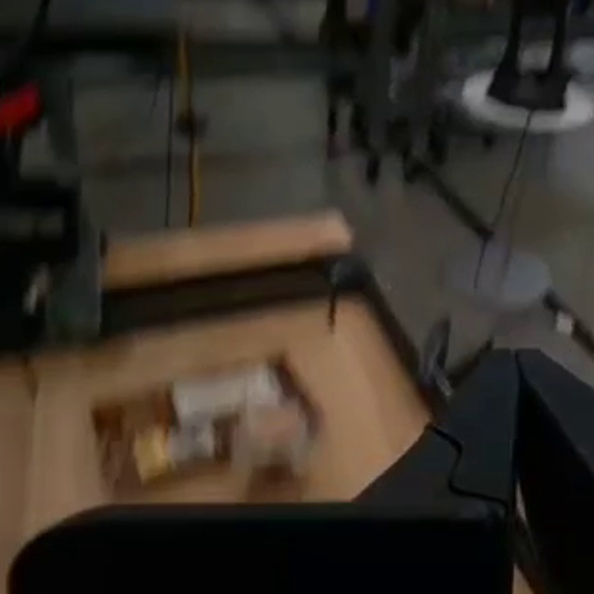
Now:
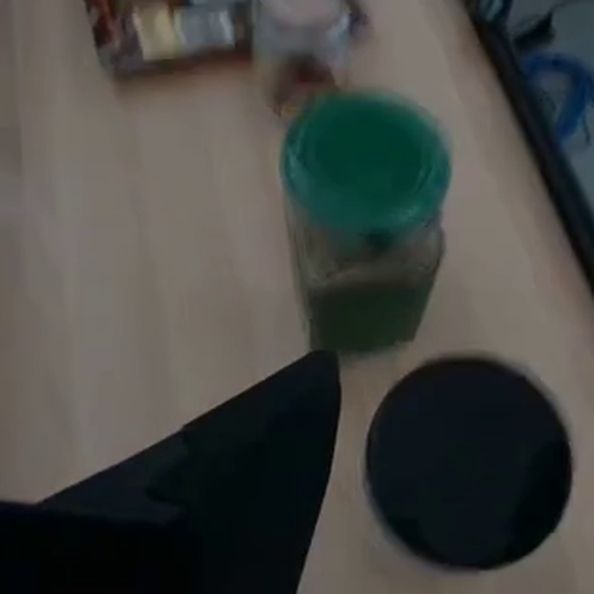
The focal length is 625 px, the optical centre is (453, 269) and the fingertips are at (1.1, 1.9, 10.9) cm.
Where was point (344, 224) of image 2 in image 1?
out of view
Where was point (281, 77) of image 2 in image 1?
[254, 481]
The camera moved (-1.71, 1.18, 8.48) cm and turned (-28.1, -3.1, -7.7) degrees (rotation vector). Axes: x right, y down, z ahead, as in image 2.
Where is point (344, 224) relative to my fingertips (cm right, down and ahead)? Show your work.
In image 1: out of view, so can't triangulate
Depth by eye ≈ 15.6 cm
Right of the camera = (x - centre x) × depth / focal length = (344 - 453) × 15.6 / 625 = -2.7 cm
Down from the camera = (y - centre y) × depth / focal length = (224 - 269) × 15.6 / 625 = -1.1 cm
From the fingertips = (right, down, depth) - fingertips = (-2.7, -1.1, 15.6) - (1.1, 1.9, 10.9) = (-3.8, -3.0, 4.7) cm
If I closed now, would that point be between the fingertips? no
